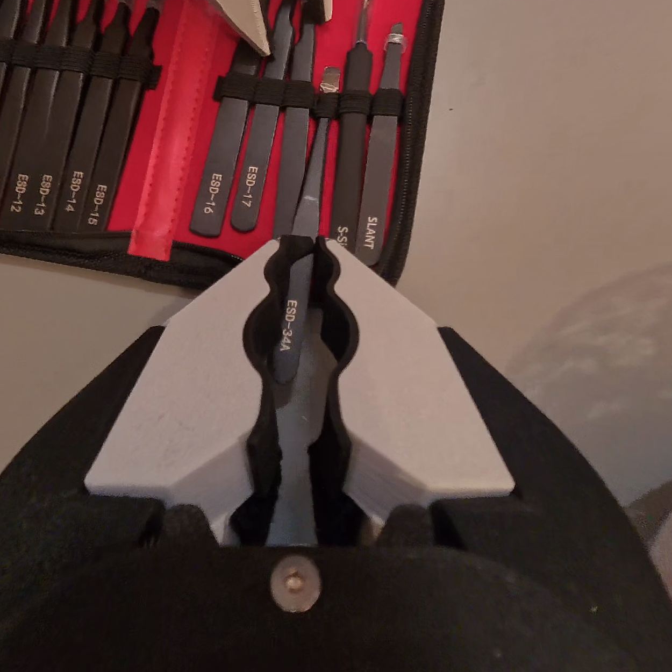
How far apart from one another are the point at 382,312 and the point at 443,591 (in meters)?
0.058

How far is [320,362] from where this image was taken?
162 mm

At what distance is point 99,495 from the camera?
6.3cm

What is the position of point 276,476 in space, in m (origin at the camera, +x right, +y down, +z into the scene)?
(-0.022, 0.049, 0.160)

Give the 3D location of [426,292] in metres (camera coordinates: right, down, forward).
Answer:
(0.033, -0.018, 0.165)

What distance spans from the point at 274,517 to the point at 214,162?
0.131 meters

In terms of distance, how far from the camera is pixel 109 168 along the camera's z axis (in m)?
0.150

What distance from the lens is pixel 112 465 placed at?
66mm

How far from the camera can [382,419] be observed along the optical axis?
0.253ft

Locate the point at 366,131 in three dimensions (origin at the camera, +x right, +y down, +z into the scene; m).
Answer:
(0.011, -0.078, 0.157)

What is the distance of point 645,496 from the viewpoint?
16.8cm

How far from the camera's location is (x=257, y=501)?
16.0 centimetres

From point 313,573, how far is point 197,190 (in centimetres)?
13.9

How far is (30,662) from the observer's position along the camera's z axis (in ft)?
0.148

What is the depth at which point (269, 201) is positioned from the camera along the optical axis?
0.157 m
